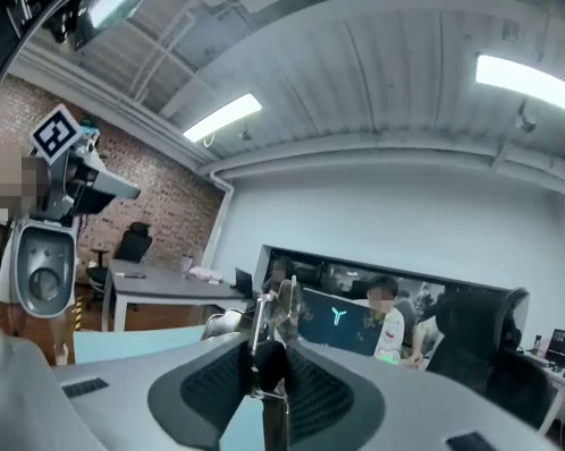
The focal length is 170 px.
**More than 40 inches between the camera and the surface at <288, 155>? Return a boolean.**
True

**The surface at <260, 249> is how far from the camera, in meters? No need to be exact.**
2.34 meters

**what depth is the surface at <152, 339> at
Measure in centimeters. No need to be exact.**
42 centimeters

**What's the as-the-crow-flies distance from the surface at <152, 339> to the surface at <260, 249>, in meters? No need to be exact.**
1.93 meters

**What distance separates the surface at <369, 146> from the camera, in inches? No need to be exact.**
54 inches

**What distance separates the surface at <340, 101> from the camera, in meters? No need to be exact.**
1.50 meters

